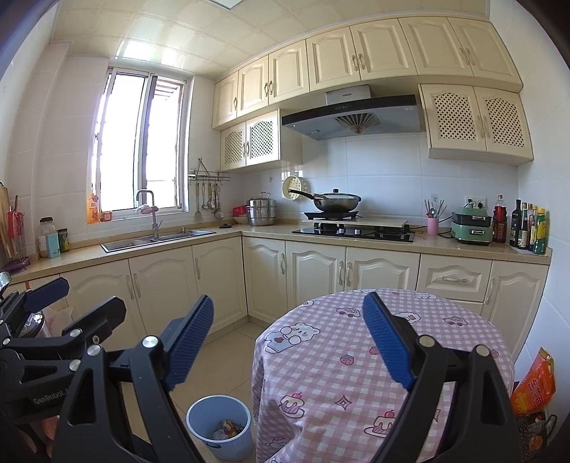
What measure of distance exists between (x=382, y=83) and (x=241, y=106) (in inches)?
46.16

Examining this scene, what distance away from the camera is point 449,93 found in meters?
0.82

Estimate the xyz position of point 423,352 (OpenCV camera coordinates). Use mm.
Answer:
(56, 47, 68)

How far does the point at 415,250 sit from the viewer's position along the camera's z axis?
923 mm

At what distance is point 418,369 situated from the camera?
0.06 metres

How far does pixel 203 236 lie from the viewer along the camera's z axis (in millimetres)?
1332

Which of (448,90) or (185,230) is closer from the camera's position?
(448,90)

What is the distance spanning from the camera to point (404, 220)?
4.379 feet

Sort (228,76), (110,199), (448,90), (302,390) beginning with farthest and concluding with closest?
(228,76), (110,199), (448,90), (302,390)

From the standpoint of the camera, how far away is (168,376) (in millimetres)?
64

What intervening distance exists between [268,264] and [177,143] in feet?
4.69

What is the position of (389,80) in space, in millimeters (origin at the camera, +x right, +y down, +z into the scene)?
(618, -953, 966)

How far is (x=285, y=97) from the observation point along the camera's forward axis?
4.463ft

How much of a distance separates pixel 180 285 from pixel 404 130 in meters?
1.83

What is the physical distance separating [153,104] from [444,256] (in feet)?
8.07

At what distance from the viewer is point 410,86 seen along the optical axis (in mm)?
970

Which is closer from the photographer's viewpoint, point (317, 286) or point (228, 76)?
point (317, 286)
